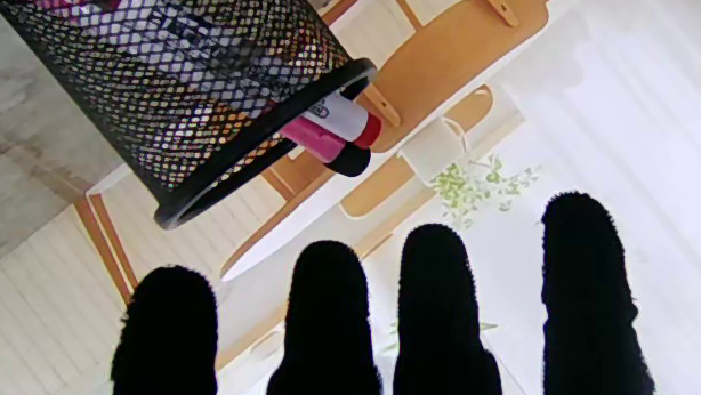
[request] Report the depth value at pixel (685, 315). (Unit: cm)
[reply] 41.3 cm.
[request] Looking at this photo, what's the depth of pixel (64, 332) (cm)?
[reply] 54.2 cm.
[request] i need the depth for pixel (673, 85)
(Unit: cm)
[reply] 42.4 cm.
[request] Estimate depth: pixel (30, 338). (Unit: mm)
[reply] 544 mm.
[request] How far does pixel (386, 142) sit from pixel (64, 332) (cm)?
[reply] 29.5 cm.
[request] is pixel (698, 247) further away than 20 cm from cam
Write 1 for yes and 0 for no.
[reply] 1
